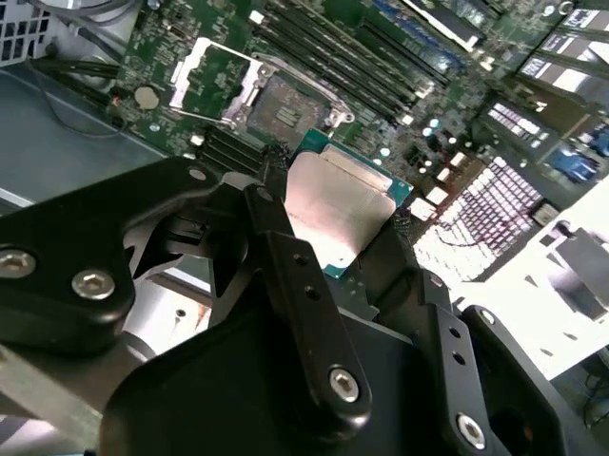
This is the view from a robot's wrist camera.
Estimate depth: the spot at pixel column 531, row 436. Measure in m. Depth: 0.082 meters.
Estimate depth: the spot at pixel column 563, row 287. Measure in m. Depth: 0.456 meters.
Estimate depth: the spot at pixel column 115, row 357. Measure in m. Depth: 0.064 meters.
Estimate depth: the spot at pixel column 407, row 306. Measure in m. Depth: 0.111 meters.
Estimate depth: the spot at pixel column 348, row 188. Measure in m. Depth: 0.137 meters.
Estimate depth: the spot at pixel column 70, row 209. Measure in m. Depth: 0.075 meters.
